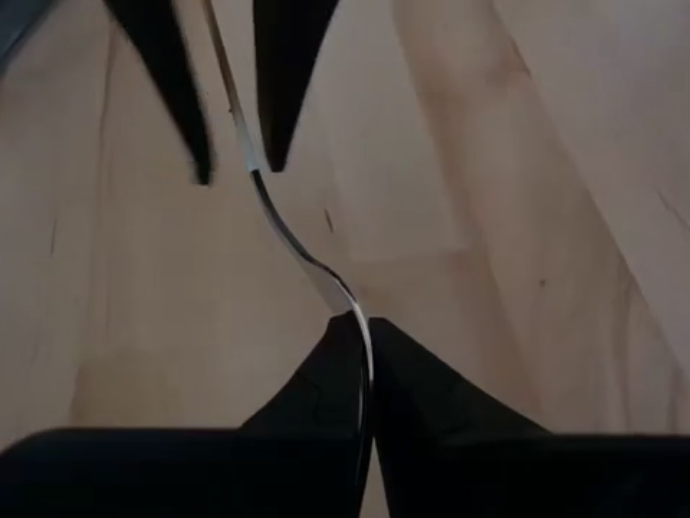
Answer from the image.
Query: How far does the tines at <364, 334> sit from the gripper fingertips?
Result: 1.6 cm
